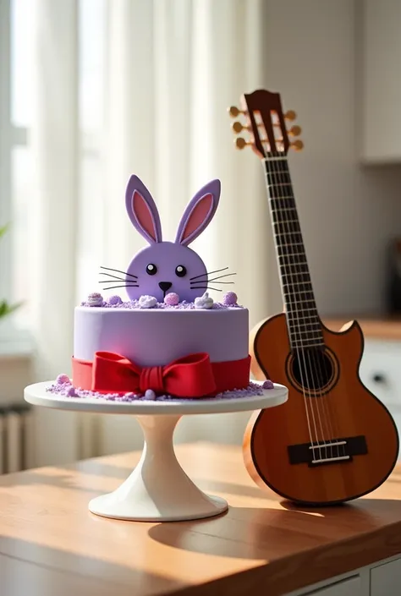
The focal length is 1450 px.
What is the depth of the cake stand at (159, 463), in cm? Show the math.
Edges: (24, 399), (287, 400)
Physical size ~ 28.4 cm
Apparent size = sqrt((287 - 24)**2 + (400 - 399)**2) = 263 px
Depth = focal length * physical size / apparent size = 1450 * 28.4 / 263 = 156.6 cm
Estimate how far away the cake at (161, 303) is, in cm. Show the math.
Edges: (135, 175), (135, 398)
Physical size ~ 23.9 cm
Apparent size = 398 - 175 = 223 px
Depth = focal length * physical size / apparent size = 1450 * 23.9 / 223 = 155.4 cm
